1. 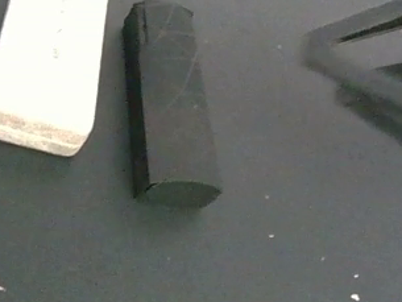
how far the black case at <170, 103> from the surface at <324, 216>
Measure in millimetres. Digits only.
159
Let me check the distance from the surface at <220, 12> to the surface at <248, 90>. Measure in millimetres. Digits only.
89
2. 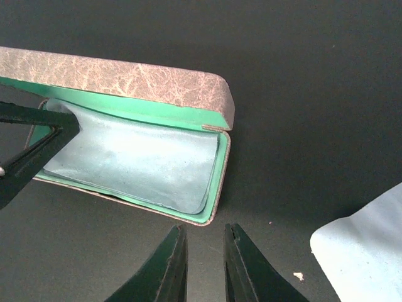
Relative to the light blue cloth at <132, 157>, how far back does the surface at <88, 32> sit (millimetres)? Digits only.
37
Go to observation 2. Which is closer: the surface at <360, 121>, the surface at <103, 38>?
surface at <360, 121>
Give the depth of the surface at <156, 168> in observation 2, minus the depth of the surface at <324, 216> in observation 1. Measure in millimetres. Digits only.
-231
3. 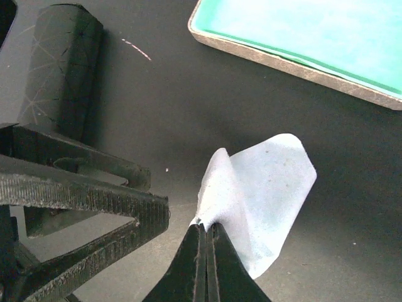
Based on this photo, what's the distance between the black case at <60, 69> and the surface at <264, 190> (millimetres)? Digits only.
194
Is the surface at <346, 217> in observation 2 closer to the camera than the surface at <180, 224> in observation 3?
yes
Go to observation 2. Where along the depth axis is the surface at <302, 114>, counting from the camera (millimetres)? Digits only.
178
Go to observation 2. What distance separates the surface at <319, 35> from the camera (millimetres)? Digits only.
187
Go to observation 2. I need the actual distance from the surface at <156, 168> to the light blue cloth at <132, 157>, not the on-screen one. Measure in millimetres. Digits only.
23
